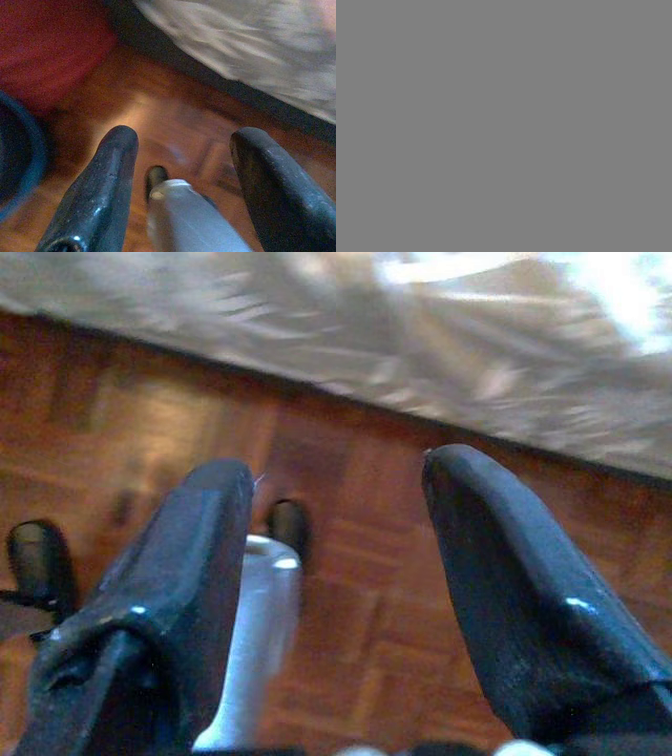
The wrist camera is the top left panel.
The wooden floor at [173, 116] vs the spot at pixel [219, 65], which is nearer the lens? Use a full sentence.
In this photo, of the wooden floor at [173, 116] and the spot at pixel [219, 65], the one closer to the camera is the spot at pixel [219, 65].
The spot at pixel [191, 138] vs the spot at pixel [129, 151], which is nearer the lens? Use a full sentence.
In this photo, of the spot at pixel [191, 138] and the spot at pixel [129, 151], the one closer to the camera is the spot at pixel [129, 151].
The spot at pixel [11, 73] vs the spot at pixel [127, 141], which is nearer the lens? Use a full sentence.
In this photo, of the spot at pixel [11, 73] and the spot at pixel [127, 141], the one closer to the camera is the spot at pixel [127, 141].
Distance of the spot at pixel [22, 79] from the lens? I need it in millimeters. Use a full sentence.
In this image, the depth of the spot at pixel [22, 79] is roughly 414 millimeters.
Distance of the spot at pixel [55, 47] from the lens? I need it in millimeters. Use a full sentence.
The spot at pixel [55, 47] has a depth from the camera of 434 millimeters.
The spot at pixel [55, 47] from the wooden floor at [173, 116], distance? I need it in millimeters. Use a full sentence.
The actual distance between the spot at pixel [55, 47] and the wooden floor at [173, 116] is close to 353 millimeters.
